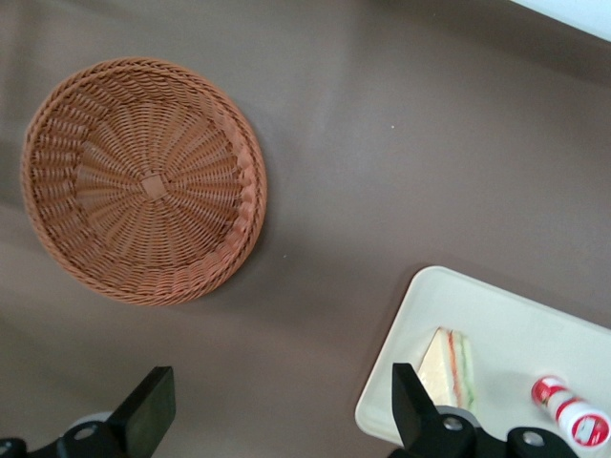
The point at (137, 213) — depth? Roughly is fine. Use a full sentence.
The point at (137, 213) is at a depth of 49 centimeters.
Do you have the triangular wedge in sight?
Yes.
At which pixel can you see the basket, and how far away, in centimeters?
(143, 182), 48 centimeters
